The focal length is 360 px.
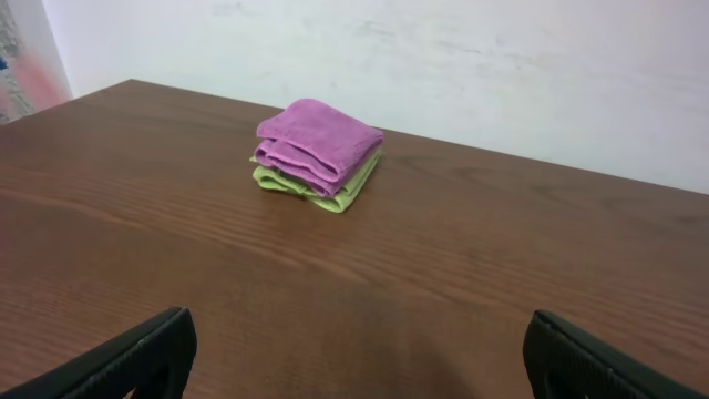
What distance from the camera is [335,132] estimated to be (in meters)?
0.412

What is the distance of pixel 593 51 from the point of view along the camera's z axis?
1.707ft

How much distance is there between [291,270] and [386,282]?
8.7cm

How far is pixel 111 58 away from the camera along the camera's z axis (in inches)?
27.70

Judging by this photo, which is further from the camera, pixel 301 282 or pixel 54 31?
pixel 54 31

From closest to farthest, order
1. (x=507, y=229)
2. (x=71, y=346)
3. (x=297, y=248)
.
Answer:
(x=71, y=346) < (x=297, y=248) < (x=507, y=229)

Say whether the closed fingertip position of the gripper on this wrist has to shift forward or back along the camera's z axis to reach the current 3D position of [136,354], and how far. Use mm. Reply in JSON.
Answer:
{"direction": "back", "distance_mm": 23}

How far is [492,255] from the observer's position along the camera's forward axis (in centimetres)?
38.0

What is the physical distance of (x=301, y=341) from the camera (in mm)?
270

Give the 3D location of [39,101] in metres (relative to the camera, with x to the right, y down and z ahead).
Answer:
(-0.646, -0.201, 0.721)

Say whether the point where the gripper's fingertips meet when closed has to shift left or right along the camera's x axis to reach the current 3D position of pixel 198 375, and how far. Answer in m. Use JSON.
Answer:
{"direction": "left", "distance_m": 0.106}

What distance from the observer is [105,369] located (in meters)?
0.064

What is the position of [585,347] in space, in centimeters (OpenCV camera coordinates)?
(4.6, 3.0, 7.2)

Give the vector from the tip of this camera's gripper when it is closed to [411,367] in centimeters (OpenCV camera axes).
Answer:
(4.0, 8.9, 16.8)

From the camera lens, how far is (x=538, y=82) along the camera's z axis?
55.6 centimetres

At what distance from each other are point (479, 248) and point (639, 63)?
1.298 feet

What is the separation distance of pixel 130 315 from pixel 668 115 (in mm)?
727

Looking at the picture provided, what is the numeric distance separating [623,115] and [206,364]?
64.6cm

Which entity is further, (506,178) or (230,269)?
(506,178)

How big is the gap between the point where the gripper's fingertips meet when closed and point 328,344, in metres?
0.192

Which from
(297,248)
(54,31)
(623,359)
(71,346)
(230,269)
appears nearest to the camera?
(623,359)

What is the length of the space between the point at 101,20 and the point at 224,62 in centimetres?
25.7

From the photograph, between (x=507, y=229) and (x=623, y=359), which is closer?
(x=623, y=359)

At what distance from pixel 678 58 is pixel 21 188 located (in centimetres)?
83.7

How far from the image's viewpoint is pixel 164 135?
507mm

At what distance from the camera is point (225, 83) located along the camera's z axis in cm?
67.2

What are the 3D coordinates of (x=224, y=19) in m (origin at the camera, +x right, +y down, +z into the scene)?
(-0.231, -0.313, 0.616)
